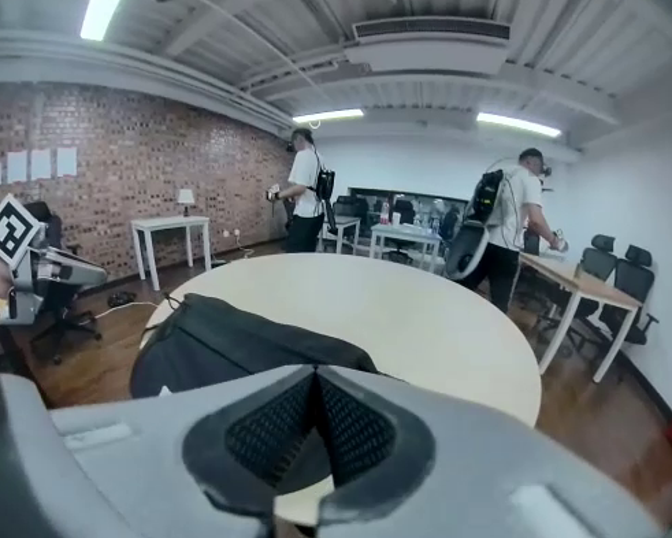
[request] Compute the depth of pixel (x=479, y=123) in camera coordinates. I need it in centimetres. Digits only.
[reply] 266
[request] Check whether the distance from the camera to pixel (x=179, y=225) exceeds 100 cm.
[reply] yes
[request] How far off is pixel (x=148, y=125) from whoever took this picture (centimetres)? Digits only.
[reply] 156
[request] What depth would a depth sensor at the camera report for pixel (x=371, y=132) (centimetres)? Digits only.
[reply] 340
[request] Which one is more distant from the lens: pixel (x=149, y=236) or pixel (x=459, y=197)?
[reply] pixel (x=459, y=197)
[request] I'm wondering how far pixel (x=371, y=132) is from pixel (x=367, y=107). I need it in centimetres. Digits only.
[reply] 66
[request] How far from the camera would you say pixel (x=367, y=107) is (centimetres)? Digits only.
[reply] 345
